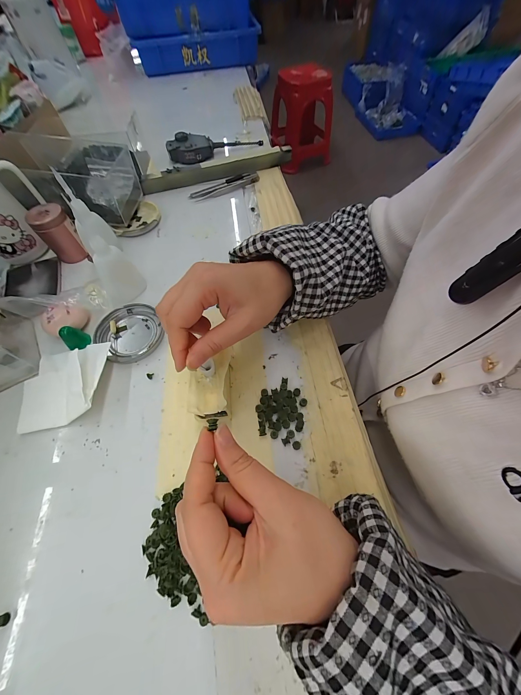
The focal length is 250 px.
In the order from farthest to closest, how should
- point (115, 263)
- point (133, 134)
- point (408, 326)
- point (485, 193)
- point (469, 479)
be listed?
point (133, 134)
point (115, 263)
point (408, 326)
point (485, 193)
point (469, 479)

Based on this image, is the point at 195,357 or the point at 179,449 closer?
the point at 195,357

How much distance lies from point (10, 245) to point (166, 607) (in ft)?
1.490

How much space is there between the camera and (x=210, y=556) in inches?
4.63

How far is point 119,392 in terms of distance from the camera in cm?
27.1

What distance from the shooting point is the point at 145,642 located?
180 mm

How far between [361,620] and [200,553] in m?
0.075

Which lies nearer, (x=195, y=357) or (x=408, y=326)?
(x=195, y=357)

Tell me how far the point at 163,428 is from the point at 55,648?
0.158 metres

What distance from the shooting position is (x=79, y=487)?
0.228 metres

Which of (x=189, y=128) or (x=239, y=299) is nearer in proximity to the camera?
(x=239, y=299)

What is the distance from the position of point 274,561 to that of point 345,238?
0.304 m

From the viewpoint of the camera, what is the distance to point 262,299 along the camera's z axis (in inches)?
8.35

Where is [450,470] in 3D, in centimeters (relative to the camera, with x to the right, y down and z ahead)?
(13.2, 8.5, 17.4)

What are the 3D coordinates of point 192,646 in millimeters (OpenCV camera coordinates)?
(-48, 212, 179)

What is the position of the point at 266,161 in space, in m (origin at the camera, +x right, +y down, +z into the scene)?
(0.012, -0.343, 0.465)

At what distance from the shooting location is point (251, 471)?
148 millimetres

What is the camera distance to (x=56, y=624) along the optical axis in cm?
18.4

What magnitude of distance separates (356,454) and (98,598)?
23.4 centimetres

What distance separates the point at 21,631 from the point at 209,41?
118.0 centimetres

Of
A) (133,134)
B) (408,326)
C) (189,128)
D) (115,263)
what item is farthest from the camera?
(189,128)

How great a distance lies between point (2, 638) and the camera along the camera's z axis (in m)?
0.181

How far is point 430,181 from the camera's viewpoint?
0.246m
